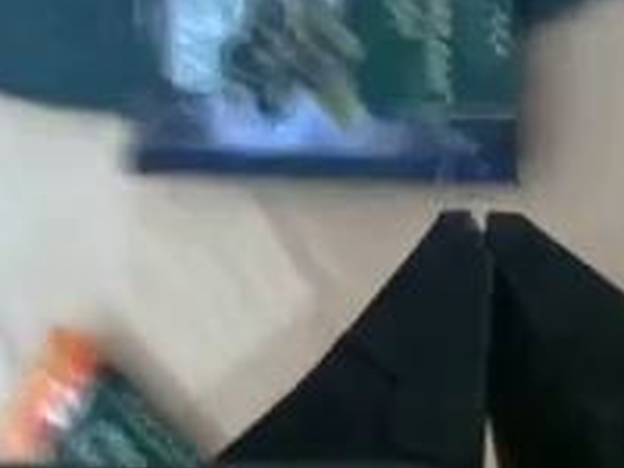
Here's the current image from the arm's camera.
Q: Is the distance from the camera to the point at (254, 20) smaller than the distance from the camera to the point at (575, 369)? Write 1 for yes and 0 for no.
A: 0
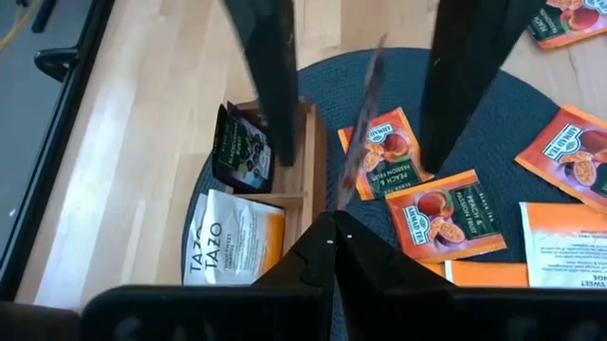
Q: Is the distance from the camera to the point at (236, 151) smaller than the distance from the camera to the point at (410, 277)? Write 1 for yes and 0 for no.
A: 0
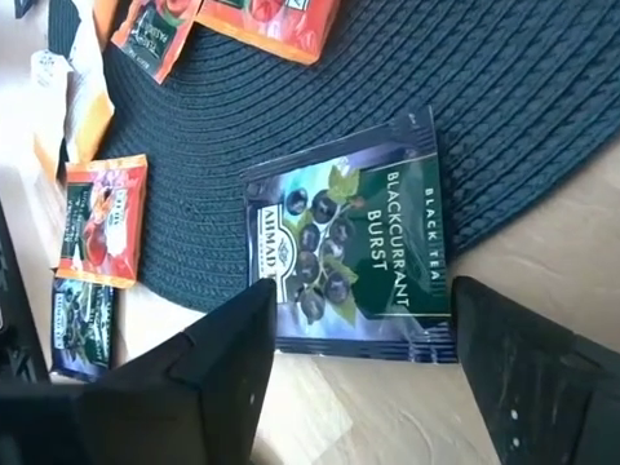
Q: Is the distance from the camera to the point at (324, 337) smaller than the distance from the camera to the point at (447, 326)? Write 1 for yes and 0 for no.
A: 0
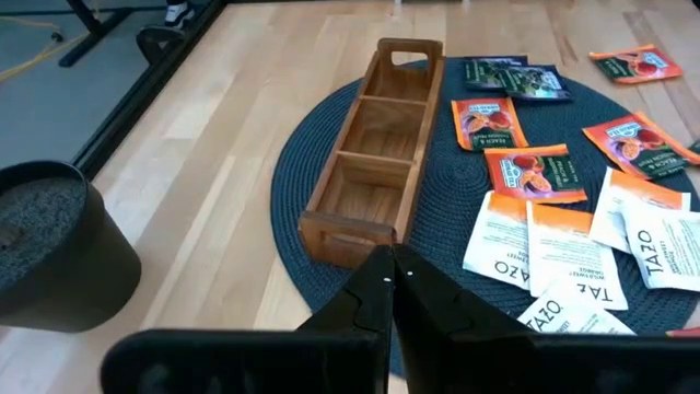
Q: Is the distance from the camera to the point at (37, 47) smaller than the distance from the camera to the point at (296, 57)? Write 1 for yes and 0 for no.
A: 0
